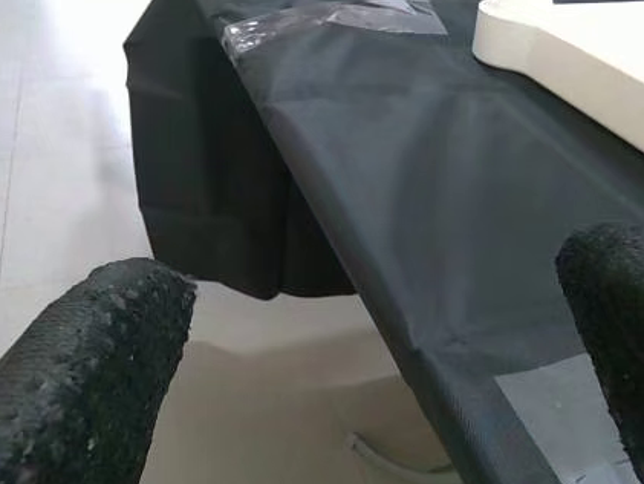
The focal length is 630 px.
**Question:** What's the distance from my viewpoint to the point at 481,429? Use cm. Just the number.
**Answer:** 19.0

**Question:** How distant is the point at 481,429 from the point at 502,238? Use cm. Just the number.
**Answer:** 10.0

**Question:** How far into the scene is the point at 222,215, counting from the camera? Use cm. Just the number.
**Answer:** 82.2

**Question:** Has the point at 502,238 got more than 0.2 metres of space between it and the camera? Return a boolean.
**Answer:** True

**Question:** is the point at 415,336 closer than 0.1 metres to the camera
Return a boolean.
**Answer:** False

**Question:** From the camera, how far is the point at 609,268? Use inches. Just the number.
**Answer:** 3.5

